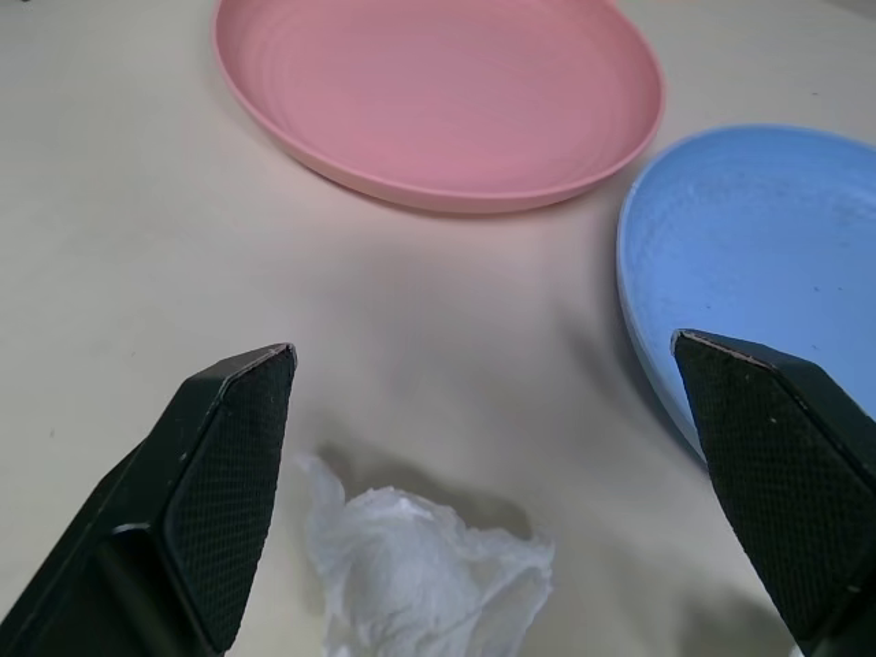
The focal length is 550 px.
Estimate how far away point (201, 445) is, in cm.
6.4
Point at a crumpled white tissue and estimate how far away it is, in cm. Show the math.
Location: (426, 576)
Edges: (310, 556), (553, 556)
Span in pixels = 553 - 310 = 243 px
Actual span ≈ 5.6 cm
Distance = focal length * actual span / span in pixels = 550 * 5.6 / 243 = 12.7 cm
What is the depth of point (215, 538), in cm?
6.7
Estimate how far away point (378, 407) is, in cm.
15.6
